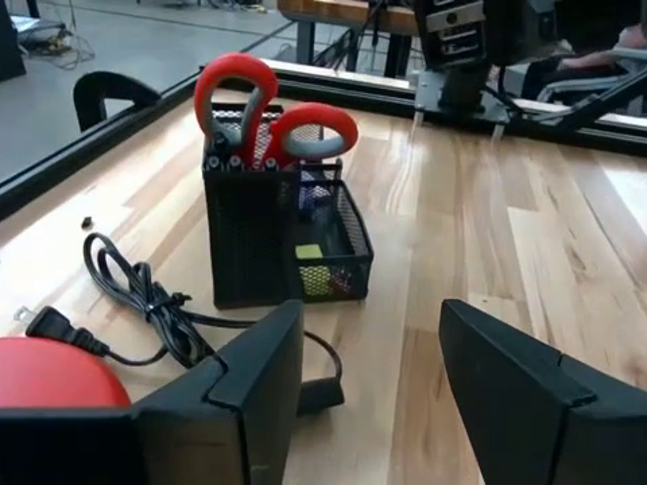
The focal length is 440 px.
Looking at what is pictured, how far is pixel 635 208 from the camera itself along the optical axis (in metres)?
0.445

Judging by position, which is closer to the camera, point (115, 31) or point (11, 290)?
point (11, 290)

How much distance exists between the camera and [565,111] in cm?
56.9

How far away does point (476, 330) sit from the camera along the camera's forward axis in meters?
0.084

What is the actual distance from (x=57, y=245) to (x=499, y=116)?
525mm

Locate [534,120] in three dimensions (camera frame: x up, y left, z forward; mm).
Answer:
(162, -281, 569)

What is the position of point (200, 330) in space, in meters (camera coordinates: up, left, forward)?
(-0.055, 0.076, 0.272)

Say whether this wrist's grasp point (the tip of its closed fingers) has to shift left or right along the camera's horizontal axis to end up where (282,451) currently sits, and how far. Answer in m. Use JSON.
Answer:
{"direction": "left", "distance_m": 0.022}

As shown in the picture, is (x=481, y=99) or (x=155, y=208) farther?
(x=481, y=99)

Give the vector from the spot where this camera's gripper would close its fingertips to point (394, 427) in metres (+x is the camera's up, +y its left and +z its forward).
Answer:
(-0.078, -0.023, 0.118)

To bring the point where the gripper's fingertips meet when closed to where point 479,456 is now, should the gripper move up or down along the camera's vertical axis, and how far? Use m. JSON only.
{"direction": "down", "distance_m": 0.022}

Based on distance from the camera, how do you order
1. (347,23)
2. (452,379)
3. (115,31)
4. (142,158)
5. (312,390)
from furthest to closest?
(115,31)
(347,23)
(142,158)
(312,390)
(452,379)

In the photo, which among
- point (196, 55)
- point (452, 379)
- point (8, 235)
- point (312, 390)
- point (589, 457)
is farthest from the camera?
point (196, 55)

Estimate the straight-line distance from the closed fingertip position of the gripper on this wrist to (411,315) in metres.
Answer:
0.194

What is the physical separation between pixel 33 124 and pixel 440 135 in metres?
2.570

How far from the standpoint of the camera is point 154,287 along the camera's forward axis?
0.271m

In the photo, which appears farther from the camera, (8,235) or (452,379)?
(8,235)

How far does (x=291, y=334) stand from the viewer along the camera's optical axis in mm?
87

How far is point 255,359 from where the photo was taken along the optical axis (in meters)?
0.073

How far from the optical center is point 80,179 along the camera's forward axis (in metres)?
0.407

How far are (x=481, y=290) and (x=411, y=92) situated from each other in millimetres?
412

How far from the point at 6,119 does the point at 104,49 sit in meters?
1.359

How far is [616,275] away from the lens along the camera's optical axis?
0.349m

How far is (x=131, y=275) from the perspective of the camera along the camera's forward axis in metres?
0.278

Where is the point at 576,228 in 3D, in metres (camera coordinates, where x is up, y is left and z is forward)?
(0.013, -0.239, 0.403)

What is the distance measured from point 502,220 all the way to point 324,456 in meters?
0.284

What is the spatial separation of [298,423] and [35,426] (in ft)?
0.680
